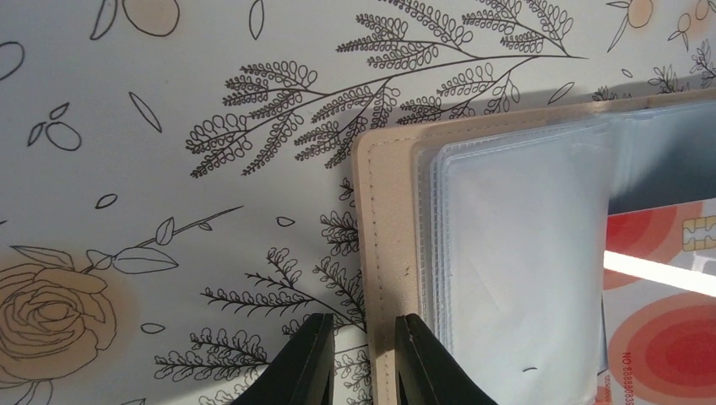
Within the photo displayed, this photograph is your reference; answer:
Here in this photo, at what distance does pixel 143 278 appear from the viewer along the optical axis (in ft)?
0.254

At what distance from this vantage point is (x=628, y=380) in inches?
5.04

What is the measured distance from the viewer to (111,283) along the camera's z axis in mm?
75

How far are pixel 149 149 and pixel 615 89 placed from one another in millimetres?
133

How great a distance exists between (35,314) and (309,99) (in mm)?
70

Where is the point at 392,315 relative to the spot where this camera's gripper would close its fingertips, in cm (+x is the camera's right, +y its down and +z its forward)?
(0.7, -0.5, 0.0)

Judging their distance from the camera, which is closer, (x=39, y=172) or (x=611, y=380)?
(x=39, y=172)

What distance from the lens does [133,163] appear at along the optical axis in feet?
0.235

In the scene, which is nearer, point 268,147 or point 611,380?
point 268,147

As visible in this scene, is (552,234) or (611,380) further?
(611,380)

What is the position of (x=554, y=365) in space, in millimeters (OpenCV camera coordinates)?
(62, 52, 115)

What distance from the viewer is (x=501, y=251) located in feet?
0.321

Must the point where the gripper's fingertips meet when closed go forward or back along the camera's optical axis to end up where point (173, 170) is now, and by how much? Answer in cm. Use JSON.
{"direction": "back", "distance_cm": 2.1}

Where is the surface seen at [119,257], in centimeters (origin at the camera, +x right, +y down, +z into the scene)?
(-4.9, 1.2, 7.5)

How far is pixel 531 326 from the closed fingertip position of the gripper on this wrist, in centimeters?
5.1

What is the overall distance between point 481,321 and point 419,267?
1.05 inches

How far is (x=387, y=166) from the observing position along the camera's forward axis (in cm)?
8.5

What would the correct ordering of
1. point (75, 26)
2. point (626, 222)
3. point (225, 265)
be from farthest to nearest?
point (626, 222) > point (225, 265) > point (75, 26)

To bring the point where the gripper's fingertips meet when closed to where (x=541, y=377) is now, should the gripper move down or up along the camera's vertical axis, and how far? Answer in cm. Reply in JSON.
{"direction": "down", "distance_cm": 2.1}

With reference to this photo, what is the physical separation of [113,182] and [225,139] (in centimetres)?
2.3

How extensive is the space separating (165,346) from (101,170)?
0.137 feet

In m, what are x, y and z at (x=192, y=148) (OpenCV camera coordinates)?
(-0.034, -0.011, 0.075)

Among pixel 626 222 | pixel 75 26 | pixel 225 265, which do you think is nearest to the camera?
pixel 75 26

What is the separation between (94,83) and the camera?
6.6 centimetres

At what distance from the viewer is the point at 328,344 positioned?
0.085 meters

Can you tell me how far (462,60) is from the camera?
92 millimetres

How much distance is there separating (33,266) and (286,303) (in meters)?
0.051
